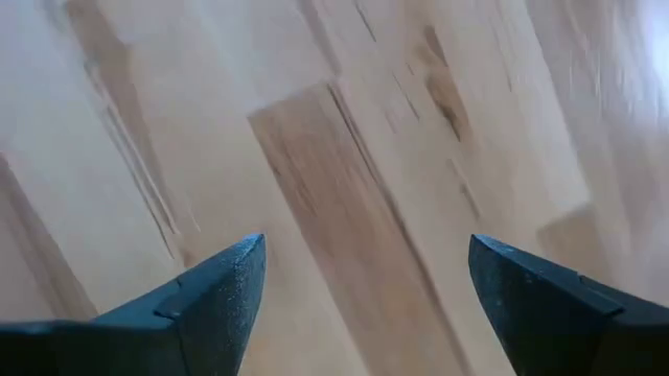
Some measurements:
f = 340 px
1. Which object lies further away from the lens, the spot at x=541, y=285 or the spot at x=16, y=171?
spot at x=16, y=171
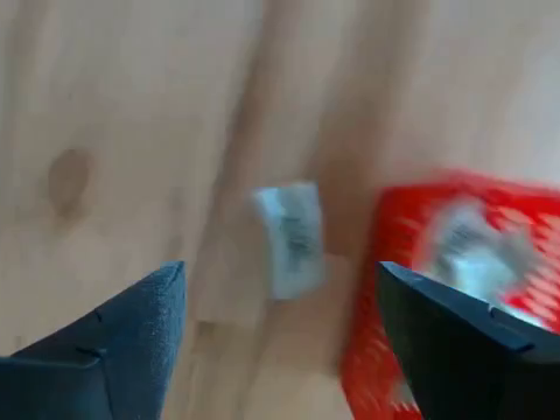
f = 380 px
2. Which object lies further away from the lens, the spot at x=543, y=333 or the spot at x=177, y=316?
spot at x=177, y=316
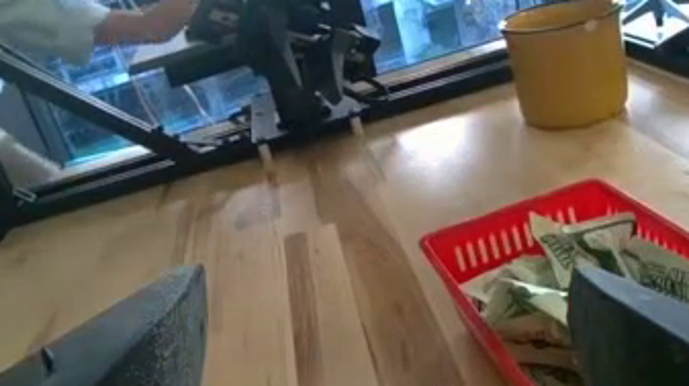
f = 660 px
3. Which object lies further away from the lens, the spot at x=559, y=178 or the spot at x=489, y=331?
spot at x=559, y=178
